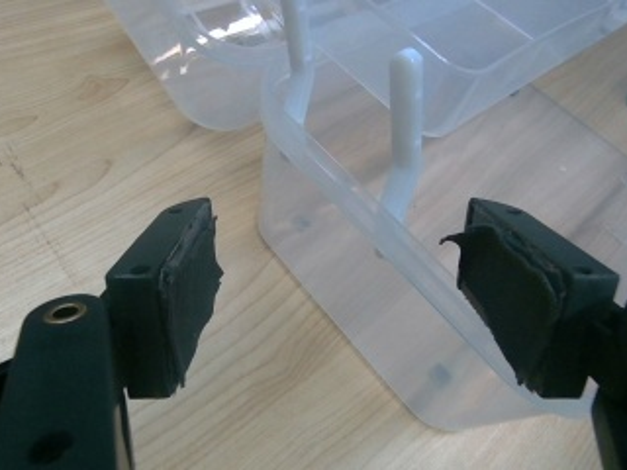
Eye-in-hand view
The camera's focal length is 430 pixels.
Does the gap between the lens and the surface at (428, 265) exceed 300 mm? no
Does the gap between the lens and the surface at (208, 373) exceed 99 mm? yes
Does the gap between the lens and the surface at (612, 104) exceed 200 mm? yes
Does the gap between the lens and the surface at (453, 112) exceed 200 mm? no
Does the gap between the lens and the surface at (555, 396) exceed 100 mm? no
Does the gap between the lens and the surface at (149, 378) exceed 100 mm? no
